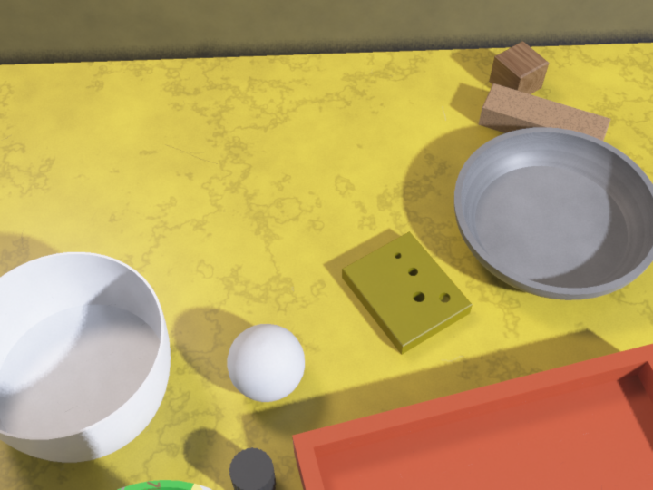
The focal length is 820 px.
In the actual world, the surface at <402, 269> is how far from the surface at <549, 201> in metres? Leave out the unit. 0.113
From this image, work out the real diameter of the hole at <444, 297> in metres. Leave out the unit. 0.007
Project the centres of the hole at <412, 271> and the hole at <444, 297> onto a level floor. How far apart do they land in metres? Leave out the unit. 0.025
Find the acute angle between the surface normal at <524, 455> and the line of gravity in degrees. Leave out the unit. 0
